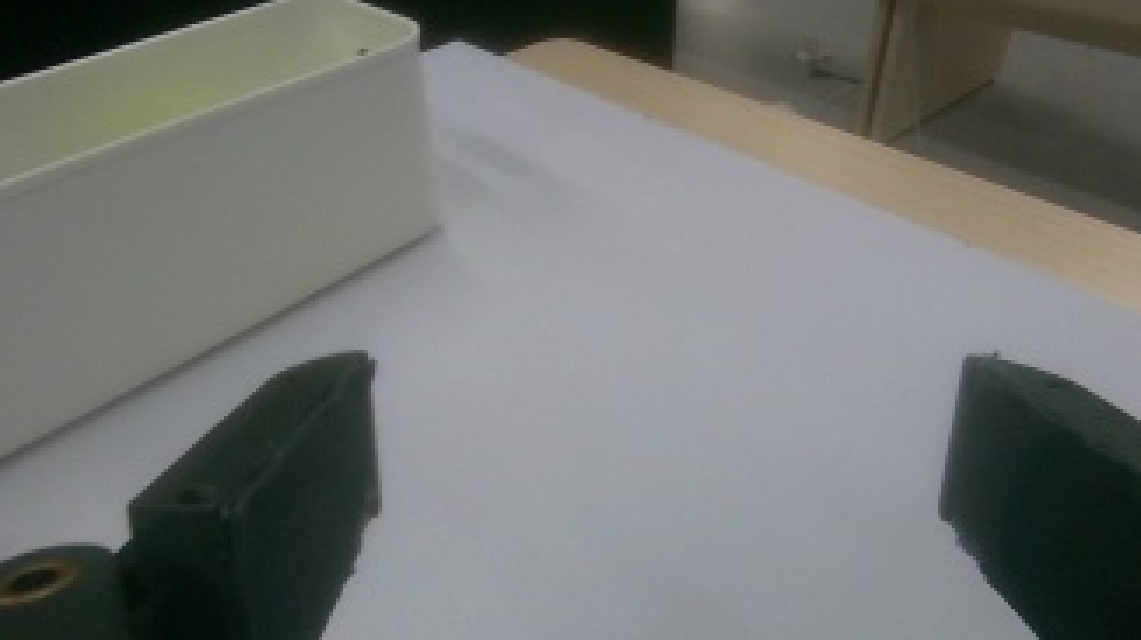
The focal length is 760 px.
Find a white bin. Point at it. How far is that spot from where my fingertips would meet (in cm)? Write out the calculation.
Where the fingertips would meet: pixel (650, 386), depth ~ 11.2 cm
White bin: pixel (103, 208), depth ~ 25.6 cm
Ahead = object depth - fingertip depth = 25.6 - 11.2 = 14.4 cm
Right of the fingertips ~ -17.4 cm
Down from the fingertips ~ -5.2 cm
Straight-line distance = sqrt(ahead**2 + right**2 + down**2) = sqrt(14.4**2 + (-17.4)**2 + (-5.2)**2) = 23.2 cm
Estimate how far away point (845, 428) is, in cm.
26.8
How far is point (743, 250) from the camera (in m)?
0.35
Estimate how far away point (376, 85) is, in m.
0.31
